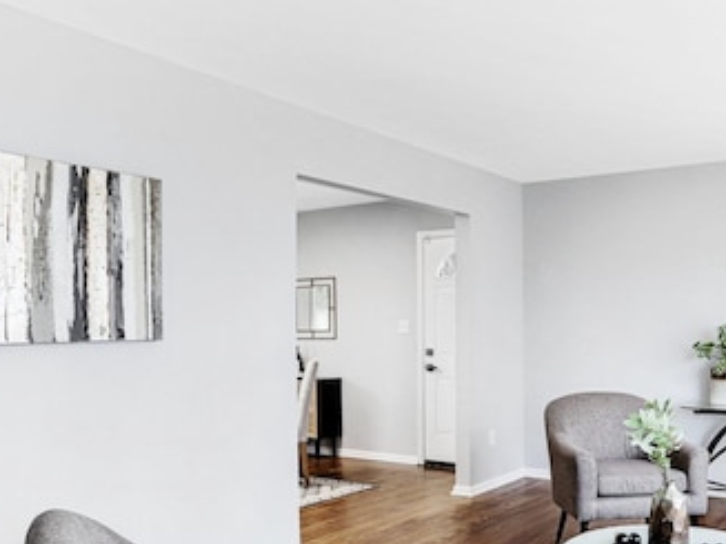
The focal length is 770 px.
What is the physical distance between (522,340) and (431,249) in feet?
3.99

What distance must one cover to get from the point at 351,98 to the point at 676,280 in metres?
2.97

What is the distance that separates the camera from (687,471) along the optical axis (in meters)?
3.91

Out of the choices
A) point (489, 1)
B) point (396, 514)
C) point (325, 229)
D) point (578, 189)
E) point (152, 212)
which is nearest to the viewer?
point (489, 1)

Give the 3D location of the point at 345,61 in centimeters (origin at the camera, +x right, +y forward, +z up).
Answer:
(-7, 350, 92)

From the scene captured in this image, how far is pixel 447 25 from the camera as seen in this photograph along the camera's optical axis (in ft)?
10.1

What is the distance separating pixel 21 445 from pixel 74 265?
692 millimetres

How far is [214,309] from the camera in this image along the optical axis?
3.63 metres

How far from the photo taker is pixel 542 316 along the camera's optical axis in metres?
6.21

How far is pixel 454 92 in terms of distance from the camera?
12.9ft

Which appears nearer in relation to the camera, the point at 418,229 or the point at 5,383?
the point at 5,383

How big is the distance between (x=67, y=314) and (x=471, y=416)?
337 cm

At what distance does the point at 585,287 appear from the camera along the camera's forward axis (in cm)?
600

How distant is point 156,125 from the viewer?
11.4 feet

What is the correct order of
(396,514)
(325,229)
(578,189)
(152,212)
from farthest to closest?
(325,229) → (578,189) → (396,514) → (152,212)

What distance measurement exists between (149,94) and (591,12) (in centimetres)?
185

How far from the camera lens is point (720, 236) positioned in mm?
5405

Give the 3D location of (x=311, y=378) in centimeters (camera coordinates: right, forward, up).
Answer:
(-40, 622, -86)

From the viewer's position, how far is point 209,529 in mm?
3538

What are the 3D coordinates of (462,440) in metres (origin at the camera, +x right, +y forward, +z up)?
(0.75, 5.62, -1.26)

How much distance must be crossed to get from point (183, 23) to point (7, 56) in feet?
2.08

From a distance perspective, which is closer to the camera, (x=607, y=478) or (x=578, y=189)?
(x=607, y=478)

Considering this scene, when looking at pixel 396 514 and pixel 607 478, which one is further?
pixel 396 514
